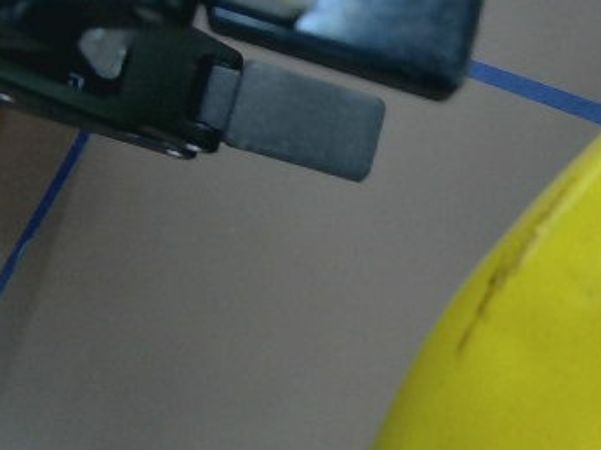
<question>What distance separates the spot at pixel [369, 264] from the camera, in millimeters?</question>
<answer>Approx. 421 mm</answer>
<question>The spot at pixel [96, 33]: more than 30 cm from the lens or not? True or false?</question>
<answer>False</answer>
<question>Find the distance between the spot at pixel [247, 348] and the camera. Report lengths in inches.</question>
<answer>Approx. 17.4 in</answer>
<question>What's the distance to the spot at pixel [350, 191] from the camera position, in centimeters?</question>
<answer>Approx. 43.8 cm</answer>
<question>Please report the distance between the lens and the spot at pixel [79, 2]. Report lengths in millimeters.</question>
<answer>Approx. 121 mm</answer>
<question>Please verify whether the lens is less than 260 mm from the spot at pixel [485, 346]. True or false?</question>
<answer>True</answer>
